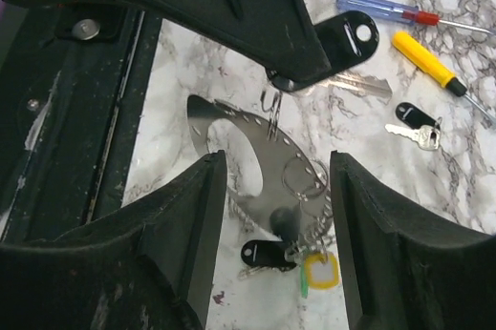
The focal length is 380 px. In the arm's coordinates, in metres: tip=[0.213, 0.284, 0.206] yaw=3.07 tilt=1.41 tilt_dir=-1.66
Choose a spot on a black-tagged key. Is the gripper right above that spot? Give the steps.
Black-tagged key: pixel (260, 253)
Going straight down, the gripper lands at: (271, 253)
Error right in the picture ≈ -0.009 m
Error up in the picture ≈ 0.000 m
Picture right, in the arm's axes = (cos(yaw), sin(yaw)) = (cos(3.07), sin(3.07)) = (-0.997, 0.072)
Picture up, in the arm's axes = (-sin(yaw), cos(yaw)) = (-0.072, -0.997)
Move = error right * picture right + error up * picture up = -0.009 * (-0.997, 0.072) + 0.000 * (-0.072, -0.997) = (0.009, -0.001) m
New position = tip + move = (0.213, 0.284) + (0.009, -0.001) = (0.222, 0.283) m
Length of the move = sqrt(0.009^2 + (-0.001)^2) = 0.009 m
Lined up (within 0.02 m)? 0.009 < 0.02, so yes
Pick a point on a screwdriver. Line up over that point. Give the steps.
Screwdriver: pixel (404, 43)
Going straight down, the gripper lands at: (271, 253)
Error right in the picture ≈ 0.144 m
Error up in the picture ≈ 0.219 m
Picture right, in the arm's axes = (cos(yaw), sin(yaw)) = (cos(3.07), sin(3.07)) = (-0.997, 0.072)
Picture up, in the arm's axes = (-sin(yaw), cos(yaw)) = (-0.072, -0.997)
Move = error right * picture right + error up * picture up = 0.144 * (-0.997, 0.072) + 0.219 * (-0.072, -0.997) = (-0.159, -0.208) m
New position = tip + move = (0.213, 0.284) + (-0.159, -0.208) = (0.054, 0.076) m
Length of the move = sqrt((-0.159)^2 + (-0.208)^2) = 0.262 m
Lined up already (within 0.02 m)? 0.262 >= 0.02, so no
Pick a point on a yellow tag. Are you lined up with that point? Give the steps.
Yellow tag: pixel (321, 267)
Going straight down, the gripper lands at: (271, 253)
Error right in the picture ≈ 0.042 m
Error up in the picture ≈ -0.011 m
Picture right, in the arm's axes = (cos(yaw), sin(yaw)) = (cos(3.07), sin(3.07)) = (-0.997, 0.072)
Picture up, in the arm's axes = (-sin(yaw), cos(yaw)) = (-0.072, -0.997)
Move = error right * picture right + error up * picture up = 0.042 * (-0.997, 0.072) + (-0.011) * (-0.072, -0.997) = (-0.041, 0.014) m
New position = tip + move = (0.213, 0.284) + (-0.041, 0.014) = (0.172, 0.298) m
Length of the move = sqrt((-0.041)^2 + 0.014^2) = 0.043 m
Lined up (within 0.02 m)? 0.043 >= 0.02, so no
